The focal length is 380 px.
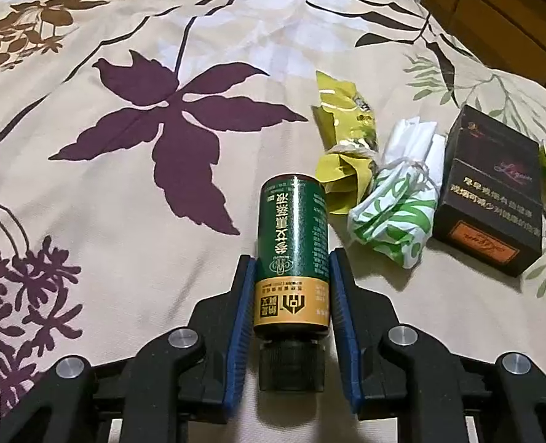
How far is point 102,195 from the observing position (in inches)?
6.00

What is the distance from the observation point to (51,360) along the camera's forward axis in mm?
110

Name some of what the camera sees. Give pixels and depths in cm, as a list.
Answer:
- green bottle [291, 252]: 11.1 cm
- floral bed [53, 141]: 16.6 cm
- dark box [489, 190]: 15.2 cm
- yellow wrapper [348, 141]: 16.6 cm
- green-and-white wrapper [397, 214]: 14.0 cm

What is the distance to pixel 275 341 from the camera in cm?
10.7

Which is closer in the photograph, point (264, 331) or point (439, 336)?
point (264, 331)

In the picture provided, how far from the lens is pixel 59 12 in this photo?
9.63 inches

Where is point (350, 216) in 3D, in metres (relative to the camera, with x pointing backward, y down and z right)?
(-0.137, -0.002, 0.028)

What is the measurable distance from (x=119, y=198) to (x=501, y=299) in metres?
0.174

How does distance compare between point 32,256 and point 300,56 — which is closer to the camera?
point 32,256

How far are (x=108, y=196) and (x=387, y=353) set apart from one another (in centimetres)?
12.8

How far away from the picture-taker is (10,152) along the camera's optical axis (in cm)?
15.8

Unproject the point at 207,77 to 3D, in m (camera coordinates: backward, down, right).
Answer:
(-0.207, -0.083, -0.039)

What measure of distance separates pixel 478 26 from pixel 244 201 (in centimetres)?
184.4

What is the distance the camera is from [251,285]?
0.348 ft

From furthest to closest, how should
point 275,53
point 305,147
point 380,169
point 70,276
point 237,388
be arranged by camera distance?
1. point 275,53
2. point 305,147
3. point 380,169
4. point 70,276
5. point 237,388

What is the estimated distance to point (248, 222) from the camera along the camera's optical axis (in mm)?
155

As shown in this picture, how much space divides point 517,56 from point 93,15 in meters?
1.657

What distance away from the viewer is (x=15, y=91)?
7.25 inches
